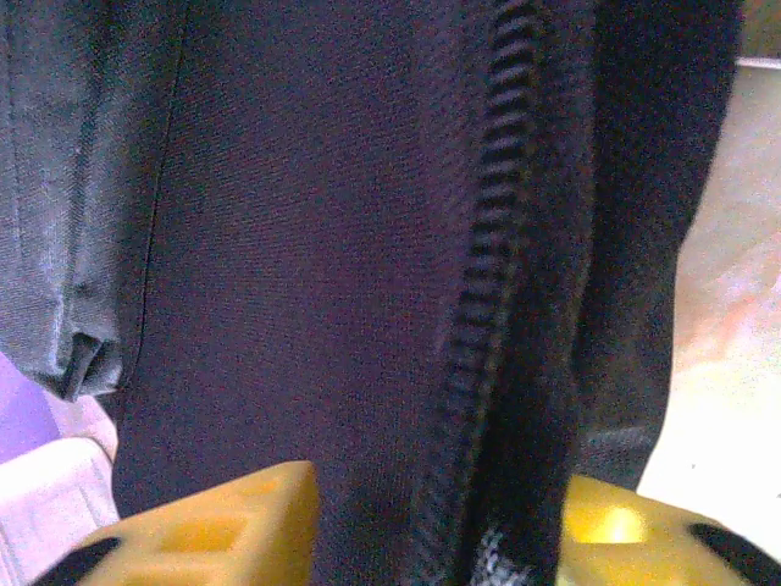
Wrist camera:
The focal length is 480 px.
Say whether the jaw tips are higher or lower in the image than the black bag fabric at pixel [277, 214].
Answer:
lower
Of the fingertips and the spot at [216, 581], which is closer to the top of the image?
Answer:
the fingertips
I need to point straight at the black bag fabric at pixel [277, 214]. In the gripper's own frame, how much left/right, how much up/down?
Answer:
left by 3.8 cm; up by 3.2 cm
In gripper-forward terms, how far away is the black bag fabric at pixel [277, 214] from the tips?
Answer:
7.6 cm
